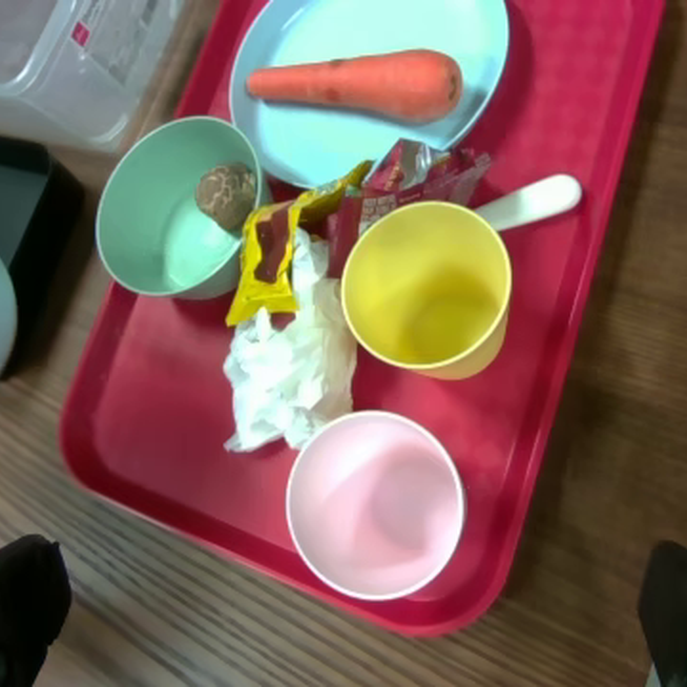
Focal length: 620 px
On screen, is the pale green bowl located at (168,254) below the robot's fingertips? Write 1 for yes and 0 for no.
0
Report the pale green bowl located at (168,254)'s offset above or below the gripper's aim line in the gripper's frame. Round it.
down: 5 cm
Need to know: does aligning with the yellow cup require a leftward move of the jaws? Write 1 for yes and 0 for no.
0
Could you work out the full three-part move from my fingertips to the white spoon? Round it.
right: 11 cm, up: 0 cm, forward: 27 cm
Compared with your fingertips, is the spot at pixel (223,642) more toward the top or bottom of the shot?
bottom
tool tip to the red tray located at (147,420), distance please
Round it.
approximately 33 cm
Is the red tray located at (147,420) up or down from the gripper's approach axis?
down
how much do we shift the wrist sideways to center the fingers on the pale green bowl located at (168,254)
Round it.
left: 13 cm
